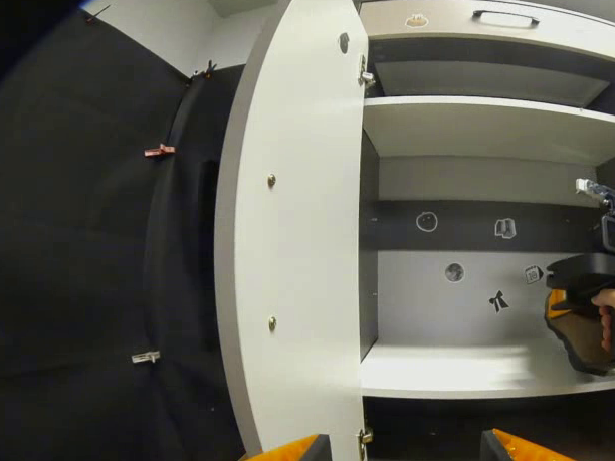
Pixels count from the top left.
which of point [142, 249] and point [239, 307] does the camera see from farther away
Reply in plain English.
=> Point [142, 249] is farther.
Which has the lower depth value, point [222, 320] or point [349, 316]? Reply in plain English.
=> Point [222, 320] is nearer.
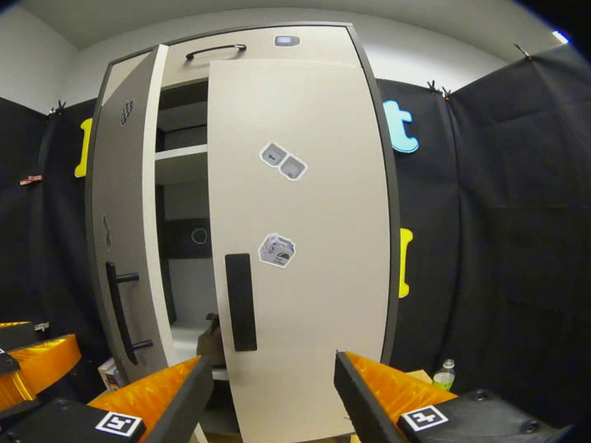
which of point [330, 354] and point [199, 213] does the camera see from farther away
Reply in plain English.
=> Point [199, 213] is farther.
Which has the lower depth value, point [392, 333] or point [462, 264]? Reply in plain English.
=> Point [392, 333] is nearer.
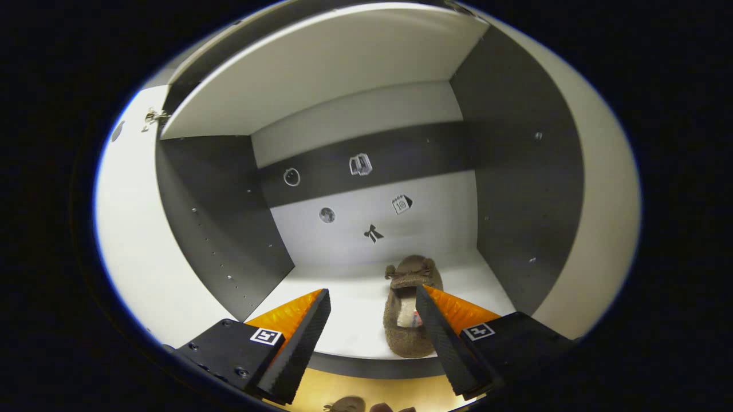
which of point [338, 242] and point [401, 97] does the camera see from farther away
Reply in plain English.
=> Point [338, 242] is farther.
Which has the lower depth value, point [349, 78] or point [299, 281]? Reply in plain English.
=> Point [349, 78] is nearer.
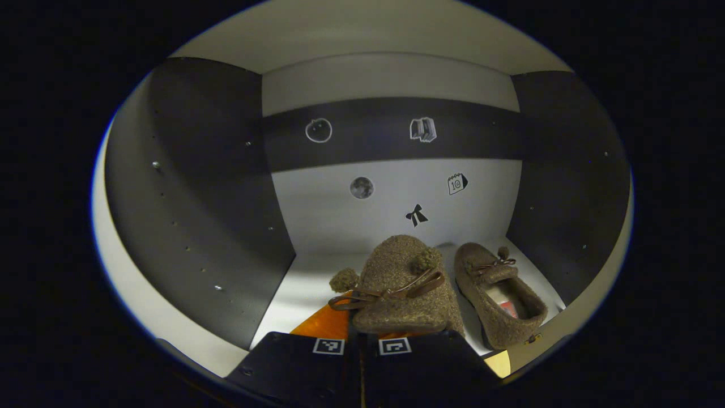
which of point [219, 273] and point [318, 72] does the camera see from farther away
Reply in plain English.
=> Point [318, 72] is farther.
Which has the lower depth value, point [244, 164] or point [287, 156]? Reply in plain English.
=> Point [244, 164] is nearer.
